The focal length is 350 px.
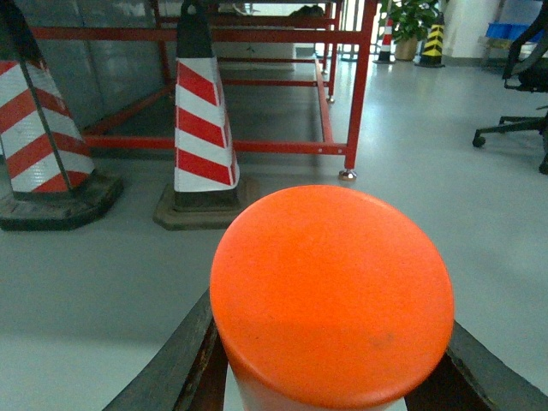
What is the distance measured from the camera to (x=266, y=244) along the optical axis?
67 millimetres

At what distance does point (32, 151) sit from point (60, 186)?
0.130 metres

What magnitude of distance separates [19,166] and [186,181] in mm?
527

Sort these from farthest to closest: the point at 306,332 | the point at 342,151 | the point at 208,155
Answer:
the point at 342,151 → the point at 208,155 → the point at 306,332

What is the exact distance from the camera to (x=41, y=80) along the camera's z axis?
3.478 feet

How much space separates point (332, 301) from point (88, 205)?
1285mm

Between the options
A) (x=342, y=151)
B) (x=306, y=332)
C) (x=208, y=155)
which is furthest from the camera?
(x=342, y=151)

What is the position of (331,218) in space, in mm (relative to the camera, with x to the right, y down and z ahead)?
(10, 1, 68)

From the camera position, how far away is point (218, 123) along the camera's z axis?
1092mm

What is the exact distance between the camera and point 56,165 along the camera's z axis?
3.661 feet

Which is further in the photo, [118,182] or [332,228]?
[118,182]

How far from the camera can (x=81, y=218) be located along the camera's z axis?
1.147m

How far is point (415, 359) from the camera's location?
59 mm

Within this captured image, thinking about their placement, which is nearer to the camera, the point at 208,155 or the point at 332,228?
the point at 332,228

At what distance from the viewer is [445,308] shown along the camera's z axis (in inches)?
2.45

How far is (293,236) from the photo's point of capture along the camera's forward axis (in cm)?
6.7

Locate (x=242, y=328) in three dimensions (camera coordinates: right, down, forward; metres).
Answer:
(-0.007, 0.020, 0.061)

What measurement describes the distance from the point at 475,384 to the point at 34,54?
1.344 metres

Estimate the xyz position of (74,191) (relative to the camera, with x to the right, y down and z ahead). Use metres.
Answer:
(-0.697, -0.079, 1.173)

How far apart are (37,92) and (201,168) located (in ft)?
1.735

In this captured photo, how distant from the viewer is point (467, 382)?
0.064 meters

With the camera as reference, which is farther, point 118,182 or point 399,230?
point 118,182
